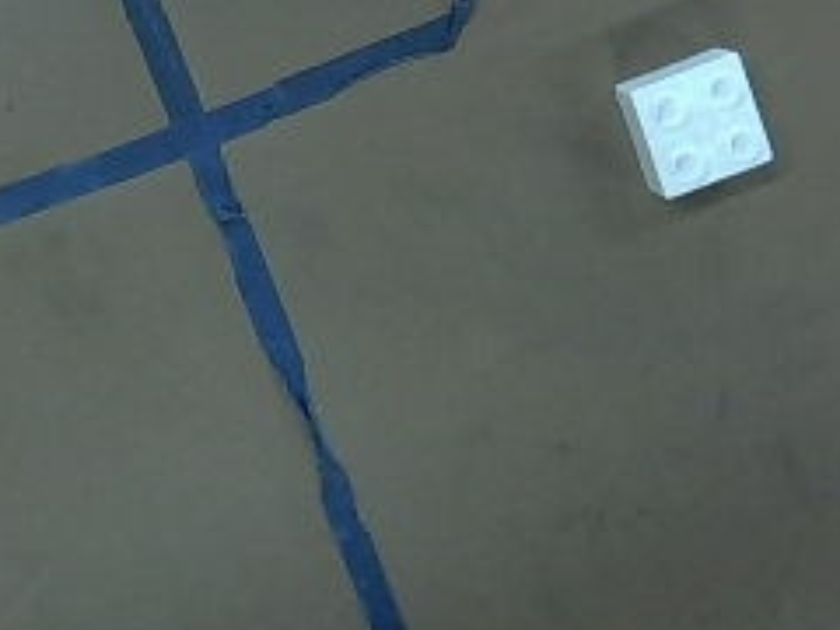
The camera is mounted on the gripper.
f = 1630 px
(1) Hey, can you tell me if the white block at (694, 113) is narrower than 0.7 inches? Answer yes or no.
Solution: no
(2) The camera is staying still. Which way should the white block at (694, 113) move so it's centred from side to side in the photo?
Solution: left
